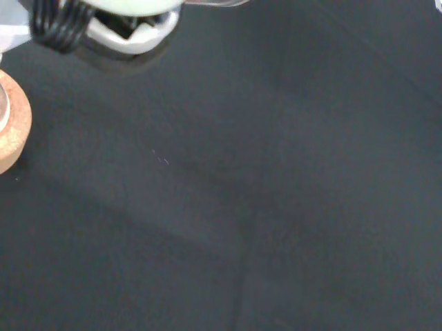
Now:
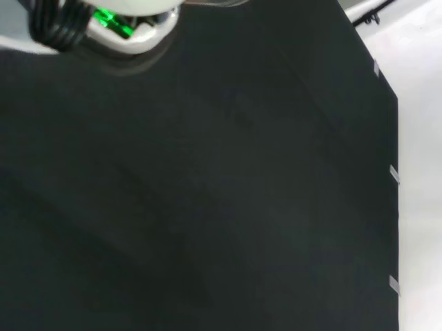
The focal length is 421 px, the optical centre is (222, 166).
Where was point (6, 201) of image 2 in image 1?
[67, 209]
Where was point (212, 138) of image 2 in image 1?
[264, 111]
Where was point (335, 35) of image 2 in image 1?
out of view
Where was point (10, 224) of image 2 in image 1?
[75, 230]
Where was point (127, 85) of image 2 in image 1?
[164, 76]
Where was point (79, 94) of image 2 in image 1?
[117, 93]
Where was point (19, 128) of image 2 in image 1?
[66, 137]
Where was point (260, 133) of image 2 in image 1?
[317, 96]
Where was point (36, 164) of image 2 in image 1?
[90, 168]
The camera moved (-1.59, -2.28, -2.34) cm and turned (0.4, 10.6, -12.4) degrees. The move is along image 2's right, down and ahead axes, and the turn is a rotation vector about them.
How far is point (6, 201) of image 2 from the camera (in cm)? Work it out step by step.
In image 1: (67, 209)
Lens distortion: small
Without the rotation = (67, 209) rotated by (-0.4, -10.6, 12.4) degrees = (-35, 170)
Shift in x = -35 - 6 = -41 px
Pixels from centre = -35 - 222 = -257 px
Depth = (focal length · move right - pixels from centre · move ahead) / shift = (421 · (-1.59) - (-257) · (-2.34)) / (-41) = (-669.39 - 601.38) / (-41) = -1270.77 / (-41) = 31.0 cm
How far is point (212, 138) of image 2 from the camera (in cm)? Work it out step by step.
In image 1: (264, 111)
Lens distortion: small
Without the rotation = (264, 111) rotated by (-0.4, -10.6, 12.4) degrees = (197, 116)
Shift in y = 116 - 138 = -22 px
Pixels from centre = 116 - 166 = -50 px
Depth = (focal length · move down - pixels from centre · move ahead) / shift = (421 · (-2.28) - (-50) · (-2.34)) / (-22) = (-959.88 - 117) / (-22) = -1076.88 / (-22) = 48.9 cm
